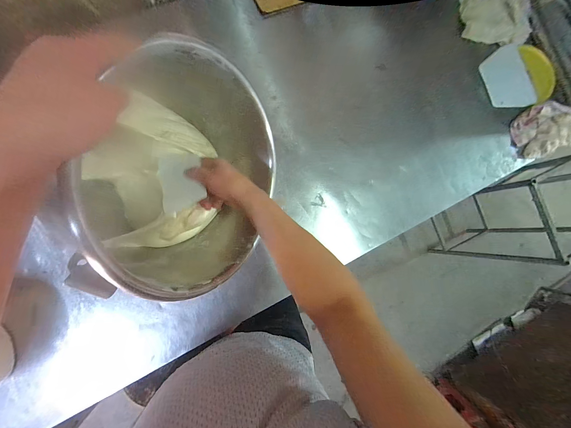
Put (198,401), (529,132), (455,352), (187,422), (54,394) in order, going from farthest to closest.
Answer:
(455,352) > (529,132) > (54,394) > (198,401) > (187,422)

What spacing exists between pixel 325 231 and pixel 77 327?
0.629 metres

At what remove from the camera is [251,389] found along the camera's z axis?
29.5cm

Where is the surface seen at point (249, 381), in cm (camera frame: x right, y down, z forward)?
(-4.6, 21.5, 31.2)

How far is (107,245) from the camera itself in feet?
1.404

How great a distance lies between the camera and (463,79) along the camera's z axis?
2.411 feet

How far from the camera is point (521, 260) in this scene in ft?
3.866

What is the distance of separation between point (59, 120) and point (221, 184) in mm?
241

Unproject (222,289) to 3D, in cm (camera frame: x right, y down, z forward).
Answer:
(-15.6, 18.7, 60.4)

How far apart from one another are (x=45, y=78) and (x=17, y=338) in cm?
64.7

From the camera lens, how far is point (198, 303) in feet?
1.921

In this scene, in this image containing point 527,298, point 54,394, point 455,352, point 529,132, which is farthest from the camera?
point 455,352

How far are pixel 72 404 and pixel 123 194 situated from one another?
0.512m

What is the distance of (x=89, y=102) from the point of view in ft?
0.675

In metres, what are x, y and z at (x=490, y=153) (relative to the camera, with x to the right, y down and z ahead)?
(0.615, -0.181, 0.729)

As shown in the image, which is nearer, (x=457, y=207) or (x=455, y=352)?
(x=457, y=207)

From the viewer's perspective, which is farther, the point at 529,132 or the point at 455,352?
the point at 455,352

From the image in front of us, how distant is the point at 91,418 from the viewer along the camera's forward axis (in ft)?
4.333

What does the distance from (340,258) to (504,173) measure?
0.565 m

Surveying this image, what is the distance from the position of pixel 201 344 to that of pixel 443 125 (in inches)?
36.09

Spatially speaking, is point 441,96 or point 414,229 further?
point 414,229

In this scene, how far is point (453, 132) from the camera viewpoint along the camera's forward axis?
743 mm

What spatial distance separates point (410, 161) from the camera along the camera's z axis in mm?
708
